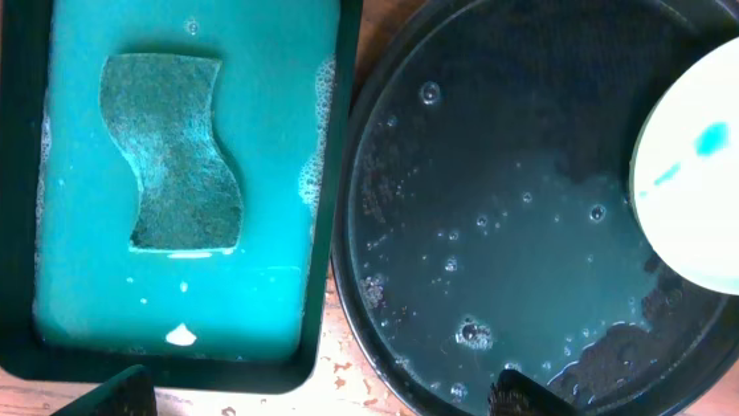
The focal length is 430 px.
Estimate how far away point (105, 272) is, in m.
0.275
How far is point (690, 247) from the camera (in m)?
0.328
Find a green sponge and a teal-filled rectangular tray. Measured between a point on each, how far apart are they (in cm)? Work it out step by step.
Green sponge: pixel (156, 86), depth ≈ 25.8 cm
Teal-filled rectangular tray: pixel (43, 362), depth ≈ 26.3 cm
Gap across the image ≈ 18.3 cm
Depth gap = 26.3 - 25.8 = 0.5 cm
Distance = √(gap across the image² + depth gap²) = √(18.3² + 0.5²) = 18.3 cm
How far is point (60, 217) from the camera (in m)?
0.267
